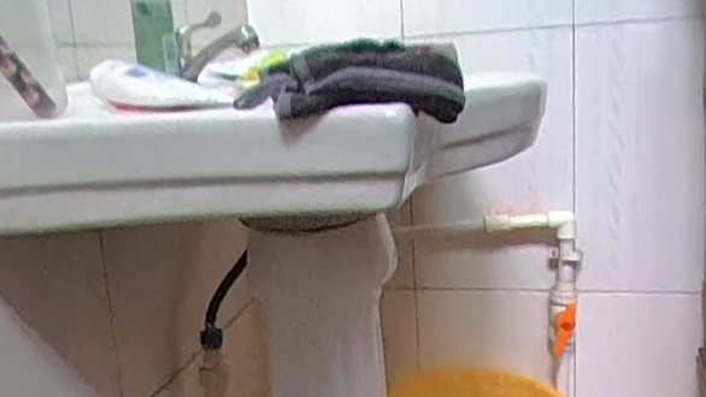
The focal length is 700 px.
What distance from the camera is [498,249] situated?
1065 millimetres

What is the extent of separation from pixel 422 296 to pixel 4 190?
2.391ft

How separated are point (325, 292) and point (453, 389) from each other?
0.435 meters

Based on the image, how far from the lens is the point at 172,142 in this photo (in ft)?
1.546

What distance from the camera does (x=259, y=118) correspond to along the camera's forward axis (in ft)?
1.402

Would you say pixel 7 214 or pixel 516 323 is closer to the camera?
pixel 7 214

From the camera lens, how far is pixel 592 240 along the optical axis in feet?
3.443

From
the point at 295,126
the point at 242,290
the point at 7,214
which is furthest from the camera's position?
the point at 242,290

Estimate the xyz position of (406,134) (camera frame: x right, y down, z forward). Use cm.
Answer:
(3.3, -4.0, 43.3)

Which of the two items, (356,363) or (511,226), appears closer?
(356,363)

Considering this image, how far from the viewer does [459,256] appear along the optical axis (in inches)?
41.99

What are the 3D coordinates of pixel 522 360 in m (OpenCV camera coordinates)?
(0.296, 0.284, 1.219)

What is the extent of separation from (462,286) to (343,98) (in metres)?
0.736

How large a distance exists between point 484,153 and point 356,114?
0.162m

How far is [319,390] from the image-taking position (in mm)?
733

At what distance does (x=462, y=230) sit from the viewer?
1014mm

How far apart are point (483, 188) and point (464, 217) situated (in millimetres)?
83

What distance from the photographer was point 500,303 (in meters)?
1.105

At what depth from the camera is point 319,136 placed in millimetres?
437

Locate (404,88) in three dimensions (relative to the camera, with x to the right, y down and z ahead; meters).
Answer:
(0.030, -0.064, 0.403)

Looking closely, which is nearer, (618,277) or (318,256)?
(318,256)

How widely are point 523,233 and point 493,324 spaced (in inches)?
7.56

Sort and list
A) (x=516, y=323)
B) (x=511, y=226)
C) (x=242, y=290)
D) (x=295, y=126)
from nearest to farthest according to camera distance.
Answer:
(x=295, y=126)
(x=242, y=290)
(x=511, y=226)
(x=516, y=323)
